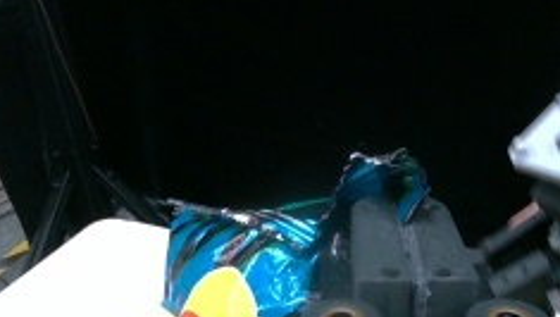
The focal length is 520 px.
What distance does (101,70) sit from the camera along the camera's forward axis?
4.893 feet

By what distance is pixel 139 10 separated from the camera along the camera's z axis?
142.7 cm

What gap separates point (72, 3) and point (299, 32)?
0.568 meters

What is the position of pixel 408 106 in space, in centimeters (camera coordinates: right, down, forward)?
(31.8, -12.8, 125.7)

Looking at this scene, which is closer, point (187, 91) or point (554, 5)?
point (554, 5)

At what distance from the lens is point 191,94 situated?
58.04 inches

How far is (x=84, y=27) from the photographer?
1421 millimetres

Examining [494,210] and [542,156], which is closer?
[542,156]

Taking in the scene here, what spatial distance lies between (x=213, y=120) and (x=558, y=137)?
4.357 ft

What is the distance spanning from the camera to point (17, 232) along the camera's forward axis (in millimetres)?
1772

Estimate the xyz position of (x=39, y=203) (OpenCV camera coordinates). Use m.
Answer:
(-0.643, 0.127, 1.483)

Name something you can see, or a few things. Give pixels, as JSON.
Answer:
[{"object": "blue crinkled chip packet", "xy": [249, 275]}]

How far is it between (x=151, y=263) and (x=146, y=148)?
3.768 ft

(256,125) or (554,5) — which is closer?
(554,5)

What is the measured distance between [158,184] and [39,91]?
433mm

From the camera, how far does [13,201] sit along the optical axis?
1417 millimetres

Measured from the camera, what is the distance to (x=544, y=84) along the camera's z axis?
1.115 m

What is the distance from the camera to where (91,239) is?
21.99 inches
